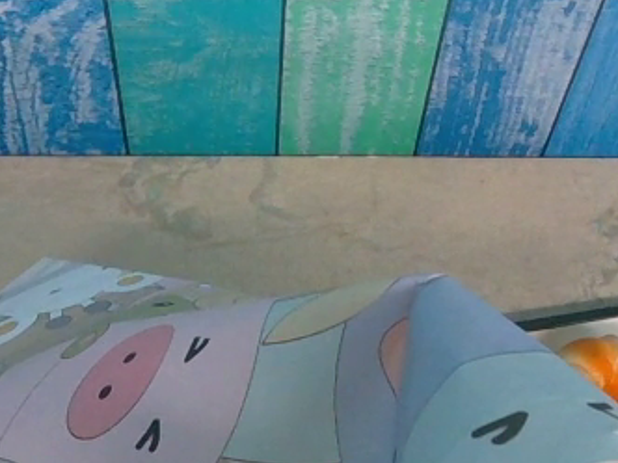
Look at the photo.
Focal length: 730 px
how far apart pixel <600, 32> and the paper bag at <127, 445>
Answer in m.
I'd say 0.393 m.
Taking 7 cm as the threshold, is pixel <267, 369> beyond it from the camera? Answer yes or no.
Yes.
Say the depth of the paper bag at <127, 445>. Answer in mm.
Estimated at 173 mm.
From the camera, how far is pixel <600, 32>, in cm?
About 44.4 cm from the camera.
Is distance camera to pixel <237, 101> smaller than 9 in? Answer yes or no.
No.
